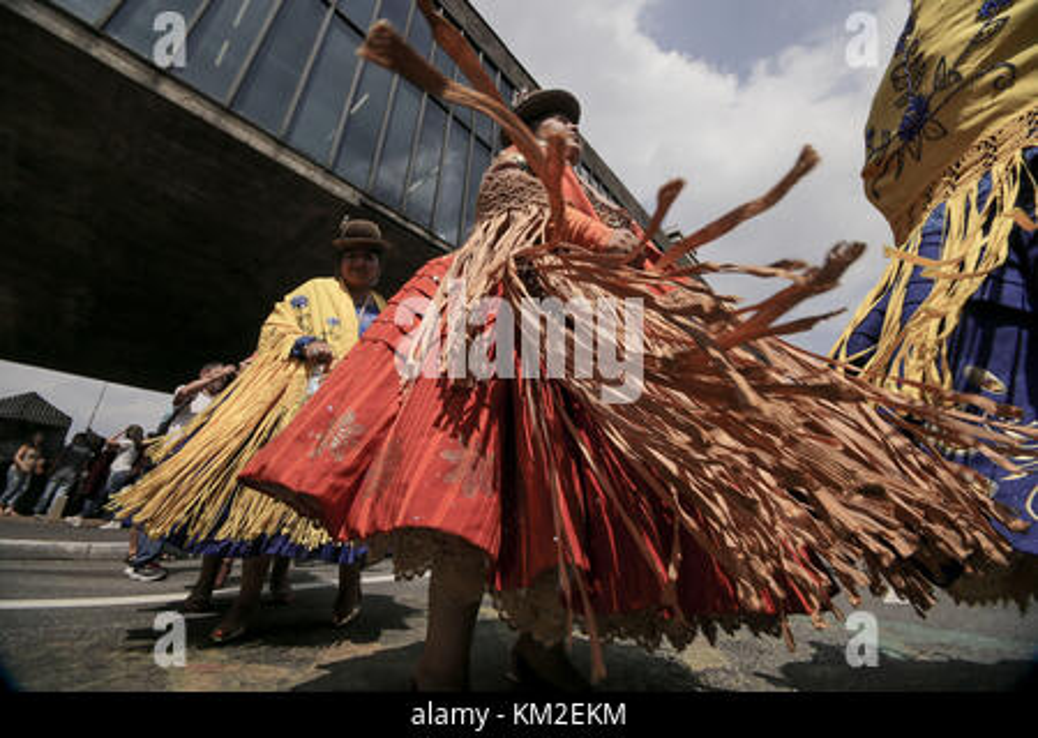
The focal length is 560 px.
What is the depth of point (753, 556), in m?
1.108
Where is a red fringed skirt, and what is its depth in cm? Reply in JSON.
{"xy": [494, 487], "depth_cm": 111.7}
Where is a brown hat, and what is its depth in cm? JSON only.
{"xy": [545, 107], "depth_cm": 177.8}
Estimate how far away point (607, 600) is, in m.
1.148
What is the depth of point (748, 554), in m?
1.107
